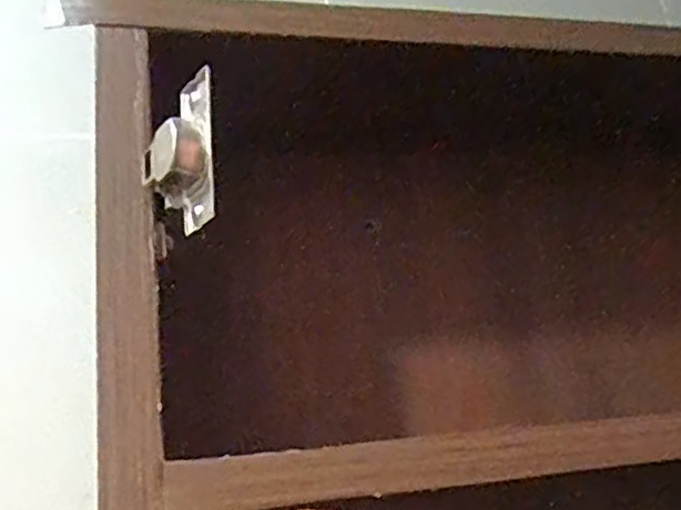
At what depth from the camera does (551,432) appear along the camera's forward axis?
1.002ft

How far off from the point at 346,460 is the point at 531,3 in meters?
0.744

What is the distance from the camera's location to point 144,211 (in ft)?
0.975

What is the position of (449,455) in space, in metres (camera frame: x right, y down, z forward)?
(0.044, 0.081, 0.294)

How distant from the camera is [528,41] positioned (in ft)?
1.125

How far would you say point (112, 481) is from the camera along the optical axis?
0.864ft

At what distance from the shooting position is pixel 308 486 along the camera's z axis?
0.276m

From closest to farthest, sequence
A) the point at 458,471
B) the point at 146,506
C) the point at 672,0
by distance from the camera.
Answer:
the point at 146,506, the point at 458,471, the point at 672,0

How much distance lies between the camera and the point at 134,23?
1.049 ft

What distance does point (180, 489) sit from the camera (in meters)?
0.270

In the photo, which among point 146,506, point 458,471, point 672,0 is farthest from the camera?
point 672,0

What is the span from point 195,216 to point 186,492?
10.3 cm

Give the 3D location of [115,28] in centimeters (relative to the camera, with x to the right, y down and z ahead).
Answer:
(-9.9, -10.0, 31.8)

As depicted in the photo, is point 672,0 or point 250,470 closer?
point 250,470

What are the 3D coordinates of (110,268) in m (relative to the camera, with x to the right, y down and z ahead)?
(-0.091, 0.006, 0.287)

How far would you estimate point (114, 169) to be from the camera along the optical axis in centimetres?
30.0

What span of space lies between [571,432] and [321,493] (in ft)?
0.365

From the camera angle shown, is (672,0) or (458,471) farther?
(672,0)

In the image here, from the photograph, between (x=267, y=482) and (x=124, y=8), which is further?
(x=124, y=8)

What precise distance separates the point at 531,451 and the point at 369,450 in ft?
0.228

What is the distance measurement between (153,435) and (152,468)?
1.2 centimetres

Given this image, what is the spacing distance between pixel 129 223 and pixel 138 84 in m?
0.064

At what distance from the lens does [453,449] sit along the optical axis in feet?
0.968
